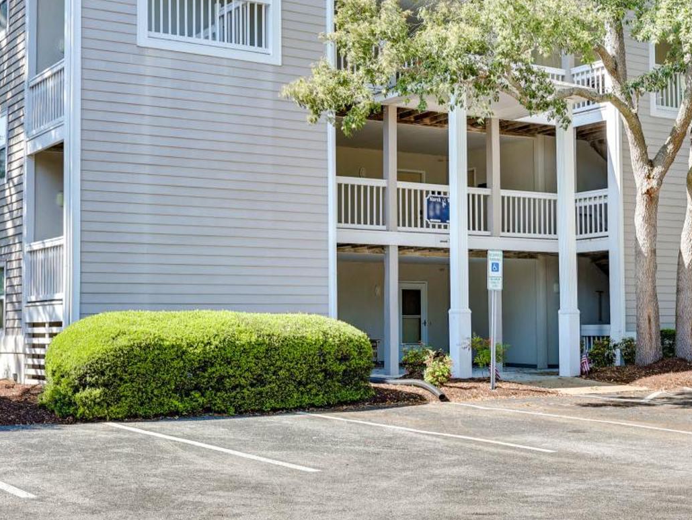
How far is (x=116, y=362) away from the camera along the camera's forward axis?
1199cm

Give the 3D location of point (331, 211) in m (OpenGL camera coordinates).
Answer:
(-0.25, 0.84, -17.07)

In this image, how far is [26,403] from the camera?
12.7 metres

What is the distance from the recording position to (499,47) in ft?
46.7

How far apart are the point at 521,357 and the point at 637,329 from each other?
15.0 feet

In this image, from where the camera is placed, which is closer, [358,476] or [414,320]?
[358,476]

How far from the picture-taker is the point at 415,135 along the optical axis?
70.2 feet

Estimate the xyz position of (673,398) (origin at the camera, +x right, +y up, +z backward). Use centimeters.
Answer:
(499, -211, -1500)

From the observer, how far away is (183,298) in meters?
15.5

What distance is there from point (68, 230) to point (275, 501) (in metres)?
8.66

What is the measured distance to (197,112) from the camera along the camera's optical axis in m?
15.8

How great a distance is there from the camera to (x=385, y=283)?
1866 centimetres

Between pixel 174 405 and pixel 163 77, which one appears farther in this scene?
pixel 163 77

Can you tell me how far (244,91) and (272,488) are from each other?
995 cm

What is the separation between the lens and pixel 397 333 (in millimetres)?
18515

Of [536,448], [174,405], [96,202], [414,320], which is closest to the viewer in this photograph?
[536,448]

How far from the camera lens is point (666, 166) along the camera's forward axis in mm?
17926

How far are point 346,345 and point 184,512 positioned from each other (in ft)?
24.5

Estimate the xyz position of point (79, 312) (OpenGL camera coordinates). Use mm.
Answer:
(-3980, -787, -14506)

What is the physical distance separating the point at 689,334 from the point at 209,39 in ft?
33.8

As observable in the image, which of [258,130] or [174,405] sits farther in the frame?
[258,130]

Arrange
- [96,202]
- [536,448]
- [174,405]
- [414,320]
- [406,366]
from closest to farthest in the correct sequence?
[536,448] < [174,405] < [96,202] < [406,366] < [414,320]

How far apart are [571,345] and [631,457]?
1035 centimetres
